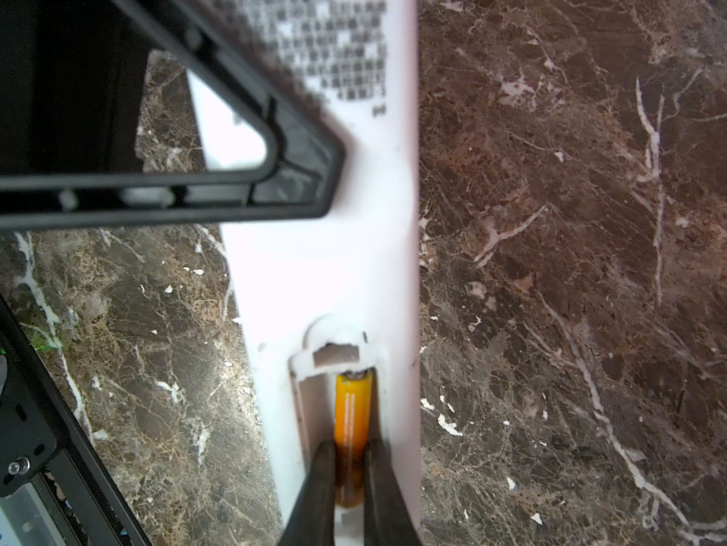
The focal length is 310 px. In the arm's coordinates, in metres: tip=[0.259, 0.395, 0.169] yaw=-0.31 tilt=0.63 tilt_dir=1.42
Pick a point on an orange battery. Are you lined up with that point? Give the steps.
Orange battery: at (351, 383)
Where the gripper would land if it went straight down: (343, 458)
Error right in the picture: about 0.005 m
Error up in the picture: about 0.024 m
Picture right, in the arm's axes = (cos(yaw), sin(yaw)) = (cos(-0.31), sin(-0.31)) = (0.952, -0.305)
Picture up, in the arm's axes = (-sin(yaw), cos(yaw)) = (0.305, 0.952)
Move = error right * picture right + error up * picture up = 0.005 * (0.952, -0.305) + 0.024 * (0.305, 0.952) = (0.012, 0.021) m
New position = tip + move = (0.259, 0.395) + (0.012, 0.021) = (0.271, 0.416) m
Distance to move = sqrt(0.012^2 + 0.021^2) = 0.024 m
Lined up (within 0.02 m)? 0.024 >= 0.02, so no
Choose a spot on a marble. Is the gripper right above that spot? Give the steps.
Marble: at (603, 116)
Where the gripper would land if it went straight down: (343, 458)
Error right in the picture: about 0.195 m
Error up in the picture: about 0.197 m
Picture right, in the arm's axes = (cos(yaw), sin(yaw)) = (cos(-0.31), sin(-0.31)) = (0.952, -0.305)
Picture up, in the arm's axes = (-sin(yaw), cos(yaw)) = (0.305, 0.952)
Move = error right * picture right + error up * picture up = 0.195 * (0.952, -0.305) + 0.197 * (0.305, 0.952) = (0.246, 0.128) m
New position = tip + move = (0.259, 0.395) + (0.246, 0.128) = (0.505, 0.523) m
Distance to move = sqrt(0.246^2 + 0.128^2) = 0.277 m
Lined up (within 0.02 m)? 0.277 >= 0.02, so no
